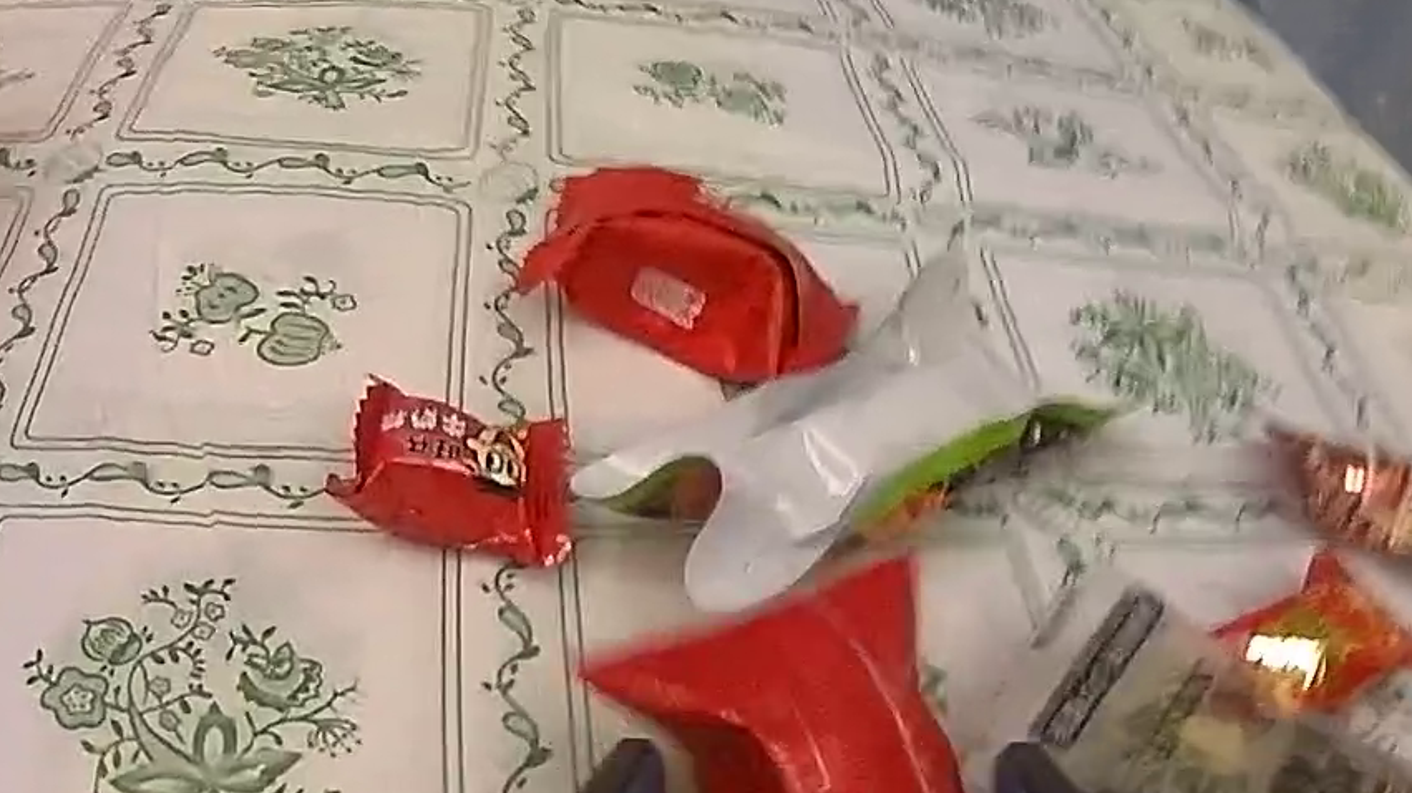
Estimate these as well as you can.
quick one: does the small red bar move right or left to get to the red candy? right
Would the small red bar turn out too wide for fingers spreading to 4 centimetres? no
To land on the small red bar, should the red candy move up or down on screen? down
